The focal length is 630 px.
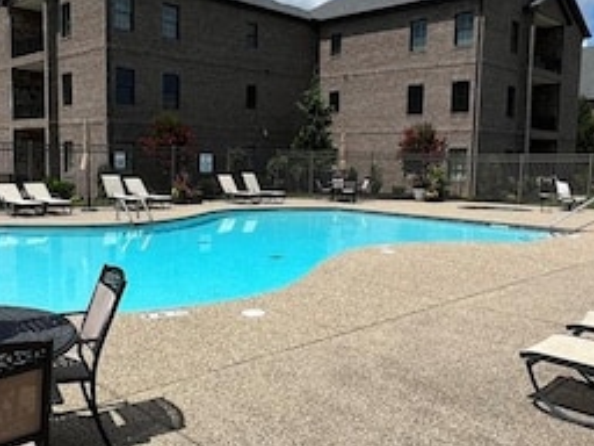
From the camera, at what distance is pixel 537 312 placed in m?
7.04

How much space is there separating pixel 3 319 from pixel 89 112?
21178 millimetres

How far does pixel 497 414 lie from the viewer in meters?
4.25

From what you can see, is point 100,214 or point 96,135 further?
point 96,135

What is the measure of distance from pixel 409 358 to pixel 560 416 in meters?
1.38

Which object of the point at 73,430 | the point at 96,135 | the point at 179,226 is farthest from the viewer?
the point at 96,135

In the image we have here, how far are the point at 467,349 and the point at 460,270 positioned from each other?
3.99m

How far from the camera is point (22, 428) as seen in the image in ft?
8.50

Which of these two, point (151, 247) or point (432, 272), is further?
point (151, 247)

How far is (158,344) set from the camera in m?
5.59

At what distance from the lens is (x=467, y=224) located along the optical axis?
18.6 meters

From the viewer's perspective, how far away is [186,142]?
23619 mm

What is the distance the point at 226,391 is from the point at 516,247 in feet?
29.3

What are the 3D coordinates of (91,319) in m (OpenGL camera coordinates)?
(-1.37, -0.64, -4.10)

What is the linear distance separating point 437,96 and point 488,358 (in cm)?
2271

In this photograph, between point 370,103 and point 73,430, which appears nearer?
point 73,430

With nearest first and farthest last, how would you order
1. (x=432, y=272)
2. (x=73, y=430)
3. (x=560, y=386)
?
(x=73, y=430), (x=560, y=386), (x=432, y=272)

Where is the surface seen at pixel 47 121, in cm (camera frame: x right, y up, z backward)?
(-1018, 411, -2490)

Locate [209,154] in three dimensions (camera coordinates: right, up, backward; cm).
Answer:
(-375, 292, -2633)

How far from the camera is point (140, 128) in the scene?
23931mm

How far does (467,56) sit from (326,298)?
68.3 ft

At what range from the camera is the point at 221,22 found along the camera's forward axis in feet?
86.8

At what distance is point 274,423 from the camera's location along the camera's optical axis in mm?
4016
